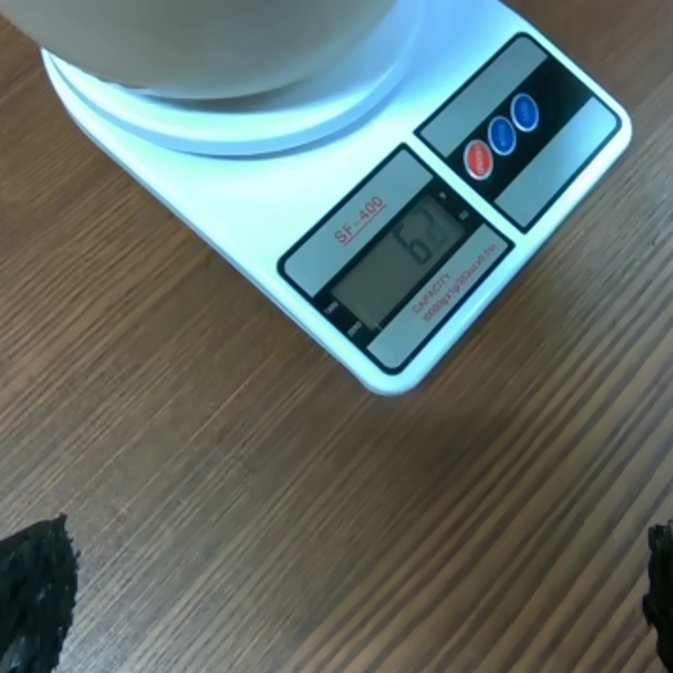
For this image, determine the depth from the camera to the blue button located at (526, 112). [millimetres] 234 millimeters.
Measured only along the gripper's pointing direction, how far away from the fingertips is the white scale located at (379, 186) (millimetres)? 149 millimeters.
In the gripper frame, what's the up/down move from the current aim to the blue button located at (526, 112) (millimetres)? Up: 48 millimeters.
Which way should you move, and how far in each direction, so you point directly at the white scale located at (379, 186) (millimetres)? Right: 2 millimeters and up: 26 millimeters.
